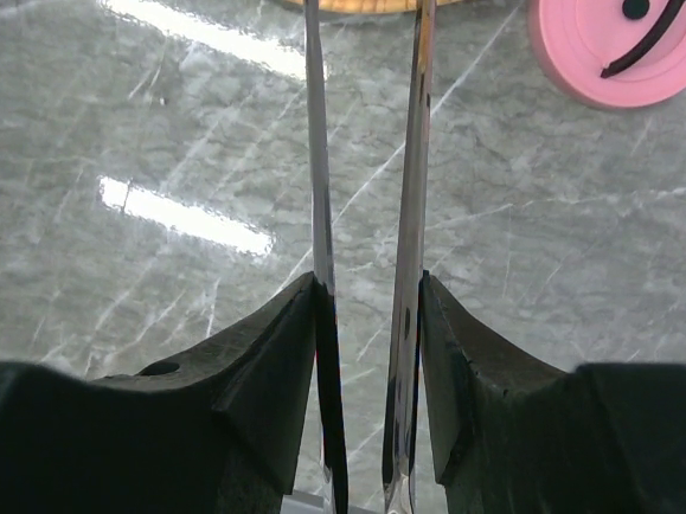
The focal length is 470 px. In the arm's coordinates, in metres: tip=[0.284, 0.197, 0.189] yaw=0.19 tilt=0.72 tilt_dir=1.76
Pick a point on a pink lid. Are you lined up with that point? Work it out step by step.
Pink lid: at (630, 21)
Going straight down, the gripper lands at: (379, 213)
Offset right in the image ≈ 0.158 m
Offset up in the image ≈ 0.123 m
Image right, in the arm's axes = (cos(yaw), sin(yaw)) = (cos(0.19), sin(0.19)) = (0.982, 0.189)
Image up, in the arm's axes = (-sin(yaw), cos(yaw)) = (-0.189, 0.982)
Move = offset right × image right + offset up × image up = 0.158 × (0.982, 0.189) + 0.123 × (-0.189, 0.982) = (0.132, 0.151) m
New position = tip + move = (0.284, 0.197) + (0.132, 0.151) = (0.416, 0.348) m
Distance to move = √(0.132² + 0.151²) = 0.201 m
Lined up (within 0.02 m)? 0.201 ≥ 0.02, so no
